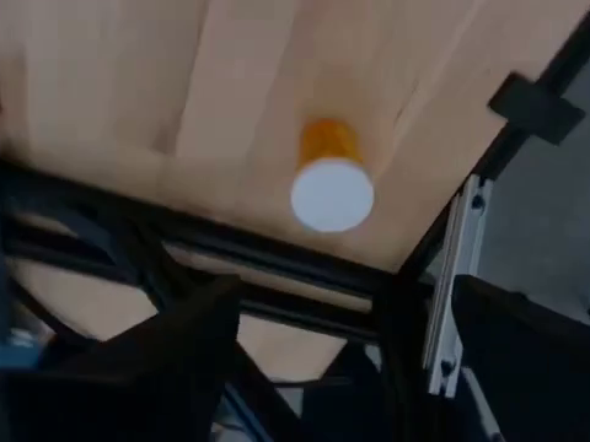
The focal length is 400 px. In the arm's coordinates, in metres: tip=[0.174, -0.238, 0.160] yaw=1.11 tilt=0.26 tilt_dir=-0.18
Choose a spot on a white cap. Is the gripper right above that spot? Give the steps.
White cap: at (331, 188)
Going straight down, the gripper lands at: (312, 100)
Offset right in the image: about 0.006 m
Offset up in the image: about -0.027 m
Image right, in the arm's axes = (cos(yaw), sin(yaw)) = (cos(1.11), sin(1.11)) = (0.445, 0.896)
Image up, in the arm's axes = (-sin(yaw), cos(yaw)) = (-0.896, 0.445)
Move = offset right * image right + offset up * image up = 0.006 * (0.445, 0.896) + (-0.027) * (-0.896, 0.445) = (0.027, -0.007) m
Goal = tip + move = (0.174, -0.238) + (0.027, -0.007) = (0.201, -0.245) m
Length of the move = sqrt(0.027^2 + (-0.007)^2) = 0.028 m
Lined up (within 0.02 m)? 0.028 >= 0.02, so no
